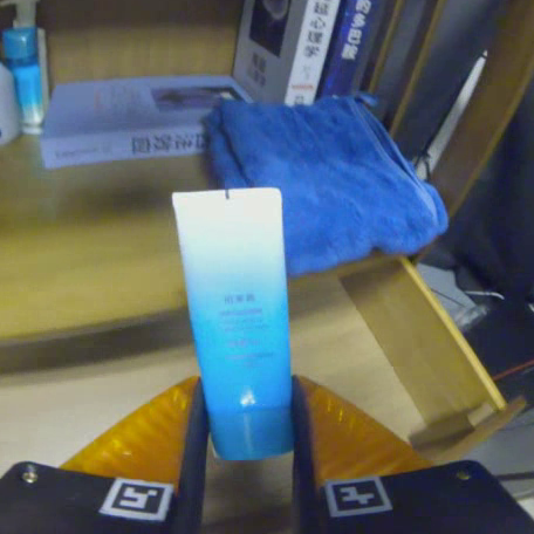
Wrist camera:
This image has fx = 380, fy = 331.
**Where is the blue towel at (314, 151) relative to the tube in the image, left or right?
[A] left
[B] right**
B

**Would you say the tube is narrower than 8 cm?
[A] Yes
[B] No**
A

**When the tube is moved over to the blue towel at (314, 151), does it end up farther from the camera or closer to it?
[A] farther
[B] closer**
A

